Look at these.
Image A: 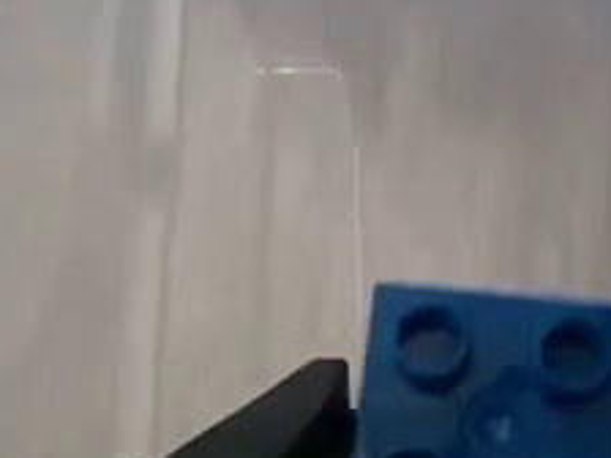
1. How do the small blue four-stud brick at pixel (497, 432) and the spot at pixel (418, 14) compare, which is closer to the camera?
the small blue four-stud brick at pixel (497, 432)
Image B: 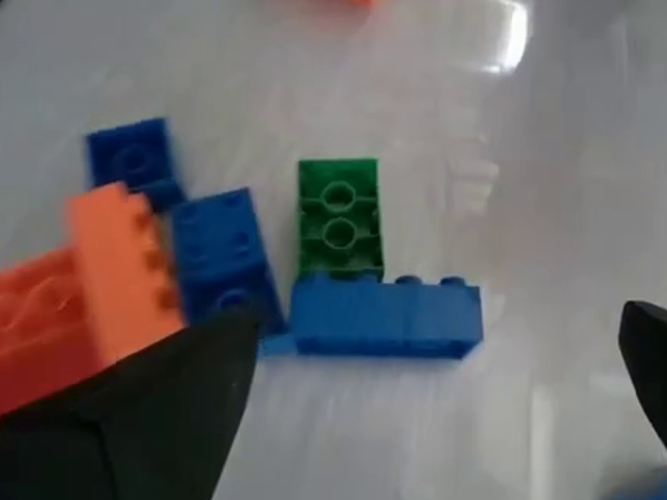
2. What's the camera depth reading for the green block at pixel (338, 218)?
approximately 0.193 meters
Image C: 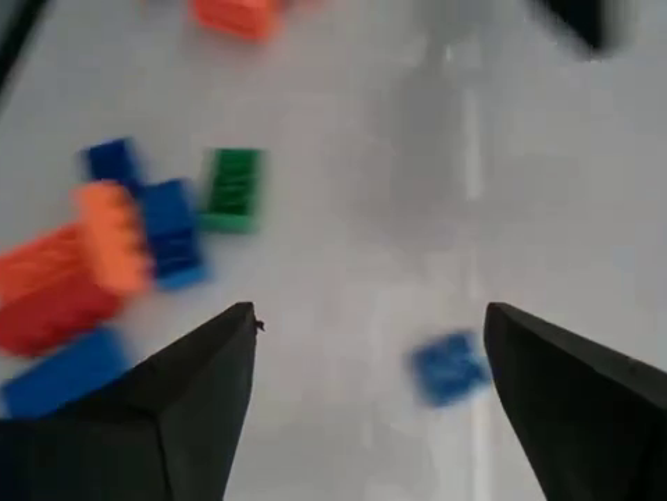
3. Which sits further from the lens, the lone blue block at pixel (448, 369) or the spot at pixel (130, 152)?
the spot at pixel (130, 152)
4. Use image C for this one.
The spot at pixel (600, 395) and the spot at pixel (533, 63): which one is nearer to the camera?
the spot at pixel (600, 395)
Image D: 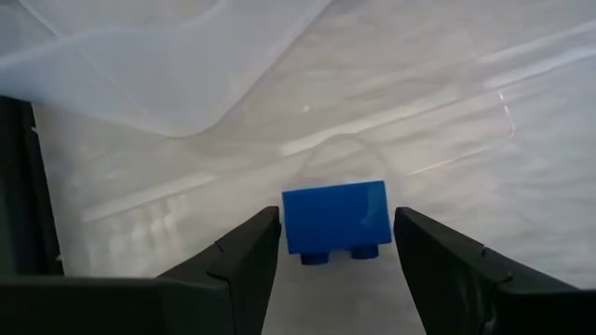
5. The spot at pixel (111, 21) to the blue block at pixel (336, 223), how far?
approximately 0.129 meters
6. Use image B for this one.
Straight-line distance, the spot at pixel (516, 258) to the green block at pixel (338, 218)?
approximately 0.078 meters
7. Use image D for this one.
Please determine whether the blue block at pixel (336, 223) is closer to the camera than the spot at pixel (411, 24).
yes
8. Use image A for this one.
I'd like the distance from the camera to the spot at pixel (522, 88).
approximately 0.136 meters
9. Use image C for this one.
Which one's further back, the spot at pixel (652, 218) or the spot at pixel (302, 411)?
the spot at pixel (652, 218)
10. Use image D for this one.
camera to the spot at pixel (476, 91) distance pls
approximately 0.124 meters
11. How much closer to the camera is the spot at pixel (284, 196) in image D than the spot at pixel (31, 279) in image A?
0.031 meters
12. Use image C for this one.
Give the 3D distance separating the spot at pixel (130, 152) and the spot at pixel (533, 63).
approximately 0.294 meters
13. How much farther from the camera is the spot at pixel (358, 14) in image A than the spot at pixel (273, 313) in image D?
0.031 meters
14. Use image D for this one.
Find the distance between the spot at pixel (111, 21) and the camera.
approximately 0.130 meters
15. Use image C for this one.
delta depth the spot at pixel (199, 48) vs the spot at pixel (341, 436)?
approximately 0.098 meters
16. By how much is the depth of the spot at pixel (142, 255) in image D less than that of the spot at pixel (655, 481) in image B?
0.052 meters
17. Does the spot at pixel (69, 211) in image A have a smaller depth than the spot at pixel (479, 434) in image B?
yes
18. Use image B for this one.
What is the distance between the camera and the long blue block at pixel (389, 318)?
approximately 0.168 meters
